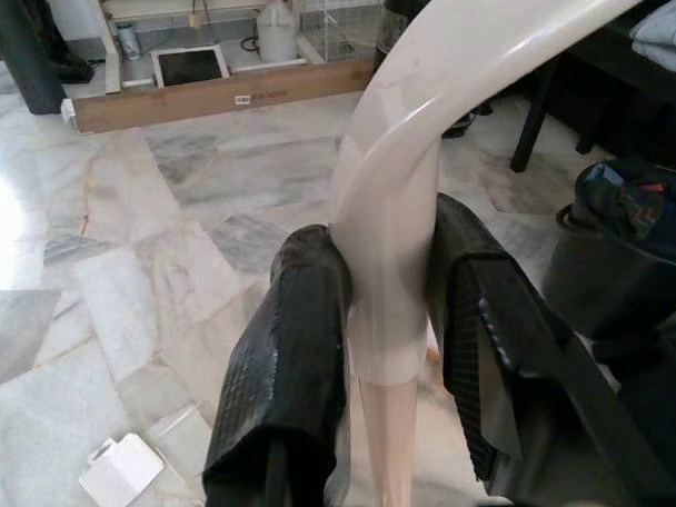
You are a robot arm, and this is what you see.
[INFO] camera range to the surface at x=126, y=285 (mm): 1053
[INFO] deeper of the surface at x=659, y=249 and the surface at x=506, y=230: surface at x=506, y=230
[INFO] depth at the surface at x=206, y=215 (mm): 1228
